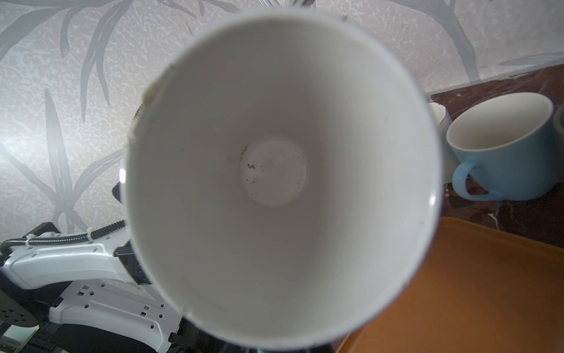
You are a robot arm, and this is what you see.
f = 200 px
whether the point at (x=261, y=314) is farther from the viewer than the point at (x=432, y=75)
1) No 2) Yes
1
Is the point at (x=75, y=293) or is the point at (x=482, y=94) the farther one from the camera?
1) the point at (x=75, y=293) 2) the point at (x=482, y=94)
2
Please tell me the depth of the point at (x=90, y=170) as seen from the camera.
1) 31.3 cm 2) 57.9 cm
2
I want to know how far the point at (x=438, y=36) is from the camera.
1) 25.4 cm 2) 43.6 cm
2
